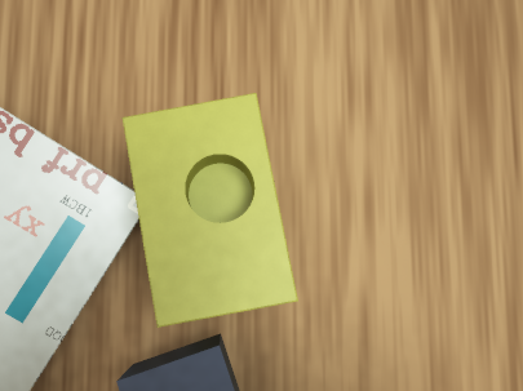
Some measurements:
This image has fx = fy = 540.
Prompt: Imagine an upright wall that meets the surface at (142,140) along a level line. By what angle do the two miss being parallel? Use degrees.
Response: 90 deg

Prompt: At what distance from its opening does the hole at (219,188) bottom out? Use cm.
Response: 1.7 centimeters

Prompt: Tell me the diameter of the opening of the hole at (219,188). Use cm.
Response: 2.4 centimeters

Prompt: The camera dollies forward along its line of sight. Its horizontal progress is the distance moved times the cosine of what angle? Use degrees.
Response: 82 deg

